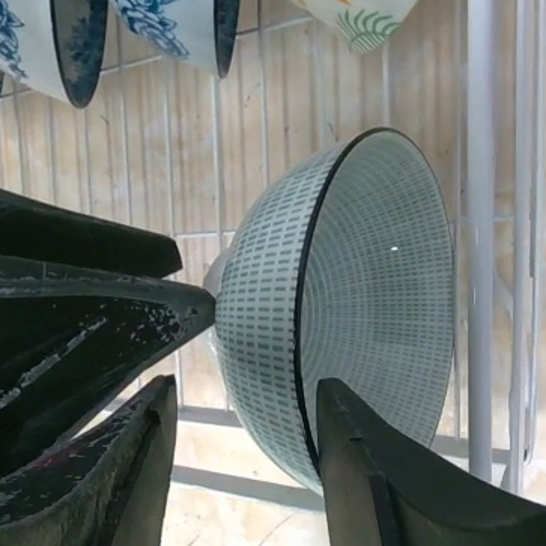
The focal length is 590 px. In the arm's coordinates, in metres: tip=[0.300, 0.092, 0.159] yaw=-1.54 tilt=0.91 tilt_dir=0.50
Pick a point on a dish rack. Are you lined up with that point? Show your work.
Dish rack: at (480, 77)
Spot straight below the gripper: (253, 381)
Error right in the image ~ 0.053 m
Error up in the image ~ 0.068 m
Image right, in the arm's axes = (cos(yaw), sin(yaw)) = (cos(-1.54), sin(-1.54)) = (0.031, -1.000)
Image up, in the arm's axes = (-sin(yaw), cos(yaw)) = (1.000, 0.031)
Move = error right * image right + error up * image up = 0.053 * (0.031, -1.000) + 0.068 * (1.000, 0.031) = (0.070, -0.051) m
Target = tip + move = (0.300, 0.092) + (0.070, -0.051) = (0.370, 0.041) m
Length of the move = sqrt(0.070**2 + (-0.051)**2) = 0.087 m
Lined up (within 0.02 m)? 0.087 >= 0.02, so no
